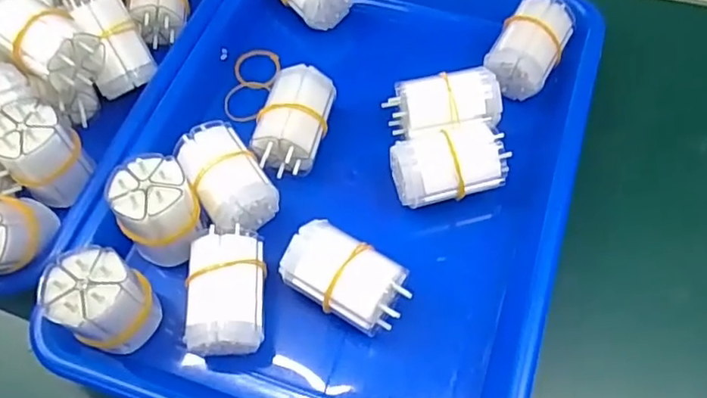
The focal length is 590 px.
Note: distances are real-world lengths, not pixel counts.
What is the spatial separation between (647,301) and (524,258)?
73mm

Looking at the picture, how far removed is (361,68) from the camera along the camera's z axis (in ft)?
1.39

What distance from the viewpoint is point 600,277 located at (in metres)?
0.34

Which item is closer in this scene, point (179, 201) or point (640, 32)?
point (179, 201)

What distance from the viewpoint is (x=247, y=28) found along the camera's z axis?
41.2 centimetres

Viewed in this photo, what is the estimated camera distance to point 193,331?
28.7cm

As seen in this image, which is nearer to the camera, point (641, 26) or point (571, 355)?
point (571, 355)

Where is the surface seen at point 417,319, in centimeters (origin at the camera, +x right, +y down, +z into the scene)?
(3.5, 6.6, 32.5)

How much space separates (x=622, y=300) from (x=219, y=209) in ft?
0.75

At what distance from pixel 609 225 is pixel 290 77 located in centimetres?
21.1

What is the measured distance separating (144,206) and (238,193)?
4.9 centimetres

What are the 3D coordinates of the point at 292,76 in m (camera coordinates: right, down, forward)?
(-0.037, -0.074, 0.357)

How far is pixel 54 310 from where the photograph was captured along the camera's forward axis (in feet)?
0.87

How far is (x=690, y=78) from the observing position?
0.40 meters

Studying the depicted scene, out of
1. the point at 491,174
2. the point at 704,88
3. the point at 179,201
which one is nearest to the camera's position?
the point at 179,201

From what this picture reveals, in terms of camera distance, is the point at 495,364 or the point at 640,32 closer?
the point at 495,364

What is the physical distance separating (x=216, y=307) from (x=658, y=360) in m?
0.23

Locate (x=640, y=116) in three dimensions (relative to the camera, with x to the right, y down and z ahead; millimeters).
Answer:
(186, -54, 383)

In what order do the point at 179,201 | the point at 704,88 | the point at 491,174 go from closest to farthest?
the point at 179,201
the point at 491,174
the point at 704,88

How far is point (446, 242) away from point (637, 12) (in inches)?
9.03

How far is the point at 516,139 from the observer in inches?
14.71

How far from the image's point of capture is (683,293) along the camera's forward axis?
1.080ft

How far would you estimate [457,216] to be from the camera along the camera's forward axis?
0.36m
